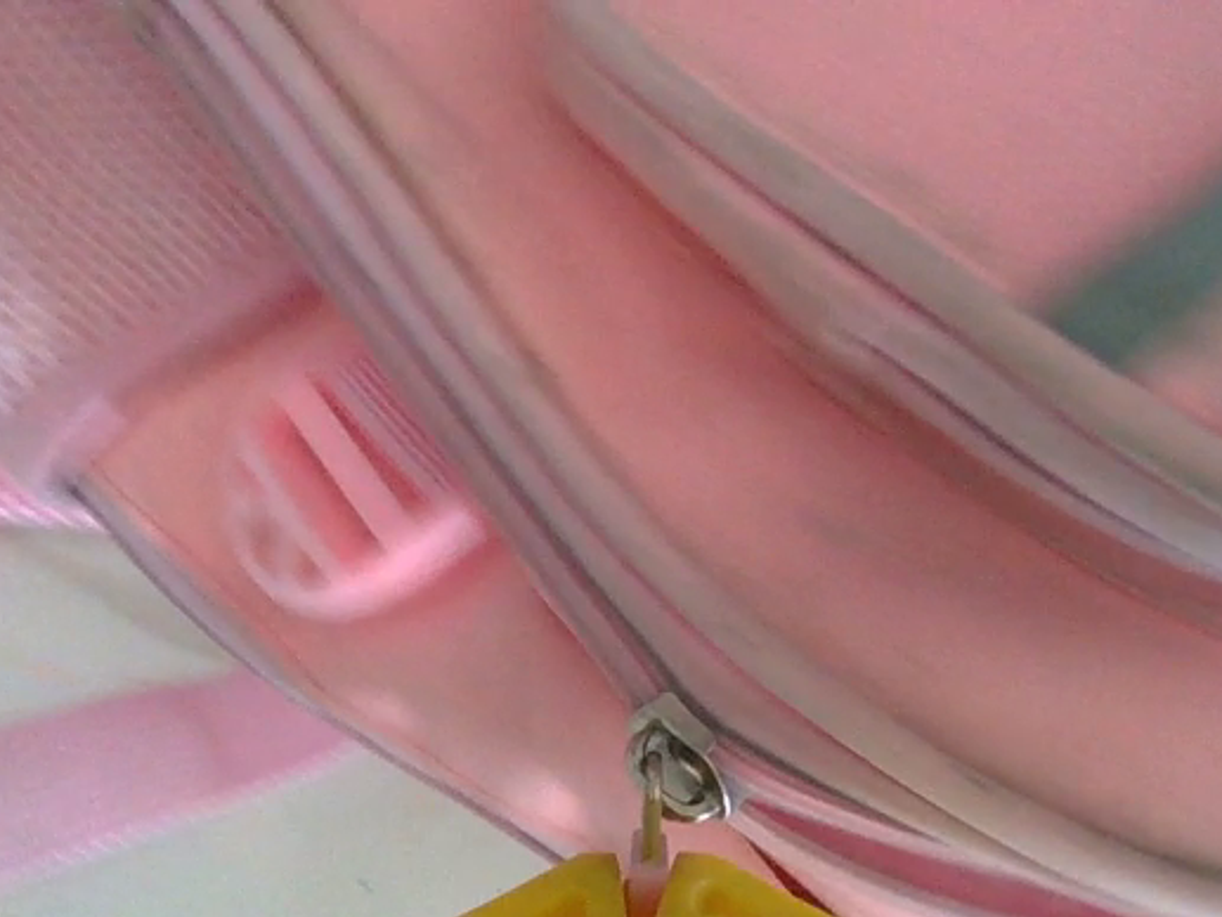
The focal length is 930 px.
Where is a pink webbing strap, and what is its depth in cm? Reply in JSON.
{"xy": [39, 792], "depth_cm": 16.9}
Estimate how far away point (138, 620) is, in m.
0.173
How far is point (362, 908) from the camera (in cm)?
18.0
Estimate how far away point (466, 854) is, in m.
0.185
